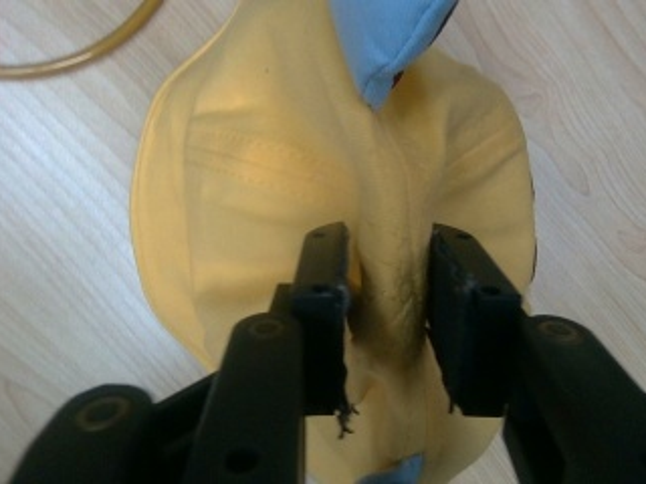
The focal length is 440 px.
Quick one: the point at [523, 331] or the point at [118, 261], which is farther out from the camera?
point at [118, 261]
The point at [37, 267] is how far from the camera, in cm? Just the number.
21
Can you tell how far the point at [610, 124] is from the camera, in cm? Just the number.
22
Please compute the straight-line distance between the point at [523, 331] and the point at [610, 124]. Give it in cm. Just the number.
21
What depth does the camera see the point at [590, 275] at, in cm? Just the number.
23
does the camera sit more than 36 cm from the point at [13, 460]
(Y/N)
N
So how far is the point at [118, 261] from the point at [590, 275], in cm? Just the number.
24
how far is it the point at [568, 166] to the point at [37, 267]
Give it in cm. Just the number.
27
